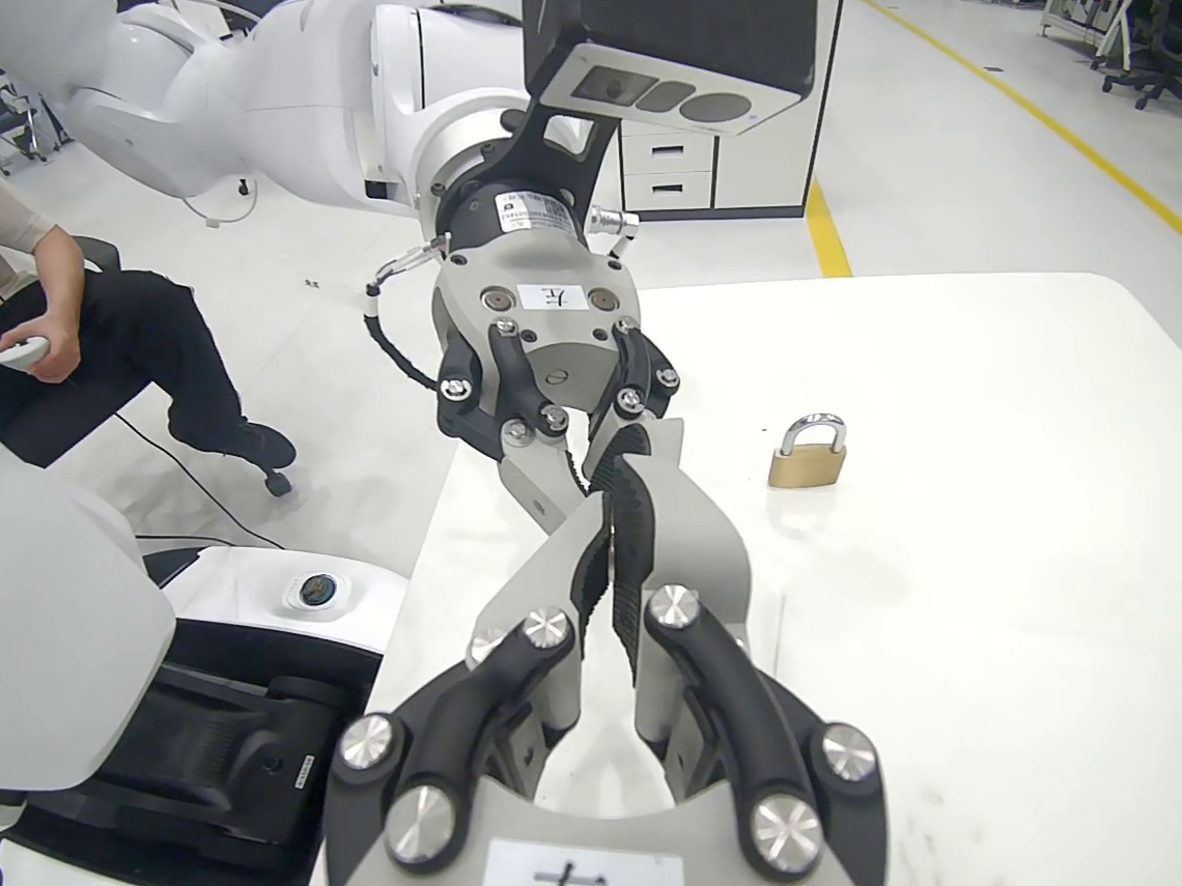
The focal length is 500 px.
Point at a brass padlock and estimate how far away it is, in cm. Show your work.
Location: (810, 463)
Opposite edges: (776, 451), (846, 451)
Size in pixels = 846 - 776 = 70 px
True size ≈ 4.3 cm
Distance from the camera = focal length * true size / size in pixels = 500 * 4.3 / 70 = 30.7 cm
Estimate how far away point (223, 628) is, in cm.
76.4
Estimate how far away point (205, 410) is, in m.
1.122
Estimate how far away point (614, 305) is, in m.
0.180
